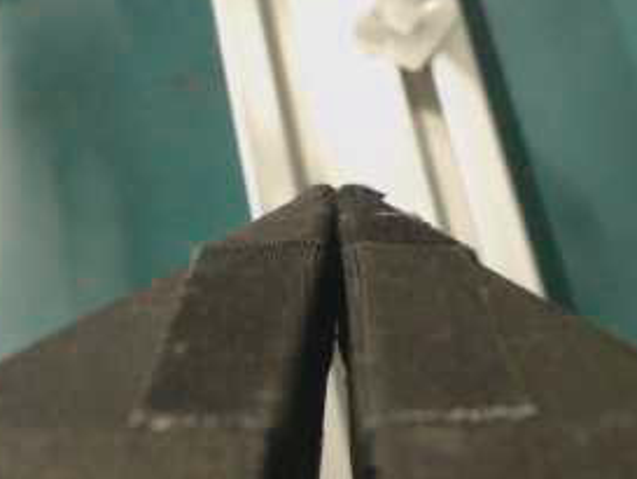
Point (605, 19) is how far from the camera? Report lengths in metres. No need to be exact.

0.40 m.

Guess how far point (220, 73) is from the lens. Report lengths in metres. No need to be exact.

0.40 m.

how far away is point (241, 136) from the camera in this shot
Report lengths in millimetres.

377 mm.

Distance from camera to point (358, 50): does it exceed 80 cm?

Nope.

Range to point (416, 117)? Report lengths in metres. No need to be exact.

0.38 m.

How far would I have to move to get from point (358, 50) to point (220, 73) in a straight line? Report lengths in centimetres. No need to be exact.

4 cm.

